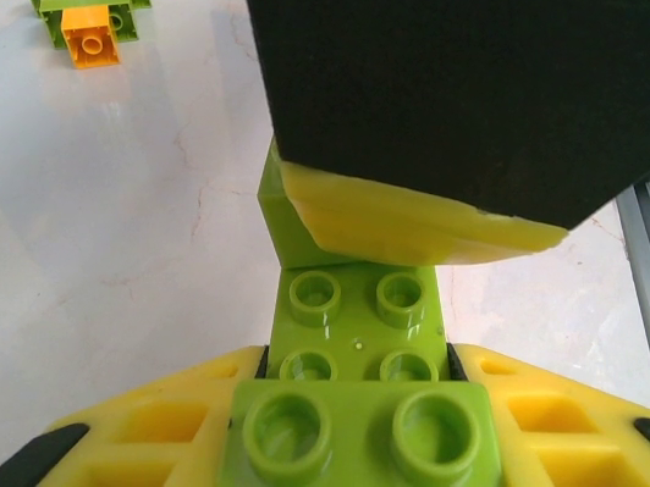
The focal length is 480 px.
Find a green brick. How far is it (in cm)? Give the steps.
Location: (320, 432)
Edge pixels: (227, 433), (494, 433)
Apparent size = 494 - 227 = 267 px
True size ≈ 3.2 cm
Depth = focal length * true size / apparent size = 480 * 3.2 / 267 = 5.8 cm
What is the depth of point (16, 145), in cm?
28.7
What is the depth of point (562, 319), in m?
0.22
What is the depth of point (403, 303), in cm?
9.1
